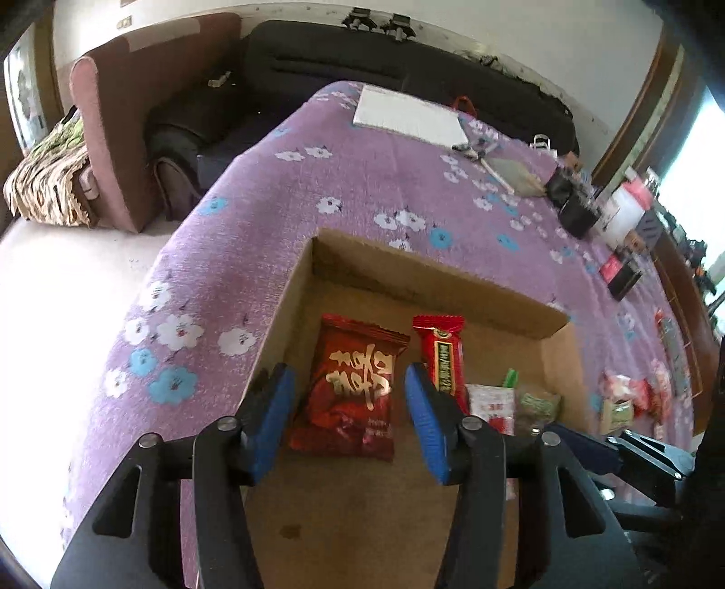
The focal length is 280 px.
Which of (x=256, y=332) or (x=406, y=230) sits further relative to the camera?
(x=406, y=230)

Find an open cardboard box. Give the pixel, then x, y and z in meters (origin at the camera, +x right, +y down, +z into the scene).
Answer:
[431, 277], at (0.049, -0.012, 0.162)

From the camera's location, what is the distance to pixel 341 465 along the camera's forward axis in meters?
0.121

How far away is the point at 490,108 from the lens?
3.225 ft

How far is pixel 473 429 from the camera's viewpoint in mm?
71

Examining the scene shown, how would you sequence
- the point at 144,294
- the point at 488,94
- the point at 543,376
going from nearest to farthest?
1. the point at 144,294
2. the point at 543,376
3. the point at 488,94

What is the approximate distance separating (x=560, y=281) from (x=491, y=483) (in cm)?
27.4

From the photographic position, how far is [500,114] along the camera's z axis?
0.991 m

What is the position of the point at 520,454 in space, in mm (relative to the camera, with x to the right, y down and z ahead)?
(53, 48, 64)

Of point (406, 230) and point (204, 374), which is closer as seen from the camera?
point (204, 374)

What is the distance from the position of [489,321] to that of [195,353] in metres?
0.187

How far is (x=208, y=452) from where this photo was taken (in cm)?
6.2

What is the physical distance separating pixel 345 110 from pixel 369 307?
321 millimetres

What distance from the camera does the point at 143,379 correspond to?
116mm

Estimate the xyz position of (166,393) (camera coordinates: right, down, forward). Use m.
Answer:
(-0.095, 0.050, 0.117)

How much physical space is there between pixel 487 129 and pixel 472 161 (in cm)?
17.7

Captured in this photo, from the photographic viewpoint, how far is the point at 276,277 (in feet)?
0.559

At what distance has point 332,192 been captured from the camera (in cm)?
22.4
